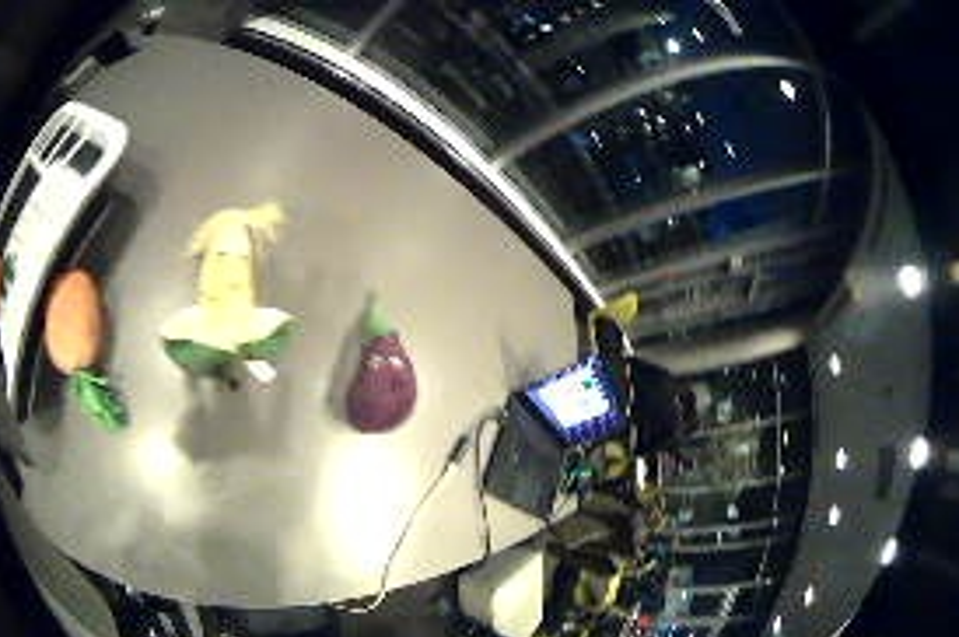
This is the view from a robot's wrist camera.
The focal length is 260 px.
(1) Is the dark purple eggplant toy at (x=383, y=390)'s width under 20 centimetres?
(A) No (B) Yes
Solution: (B) Yes
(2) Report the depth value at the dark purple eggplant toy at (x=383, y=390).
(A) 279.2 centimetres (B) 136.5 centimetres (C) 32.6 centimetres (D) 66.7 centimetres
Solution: (C) 32.6 centimetres
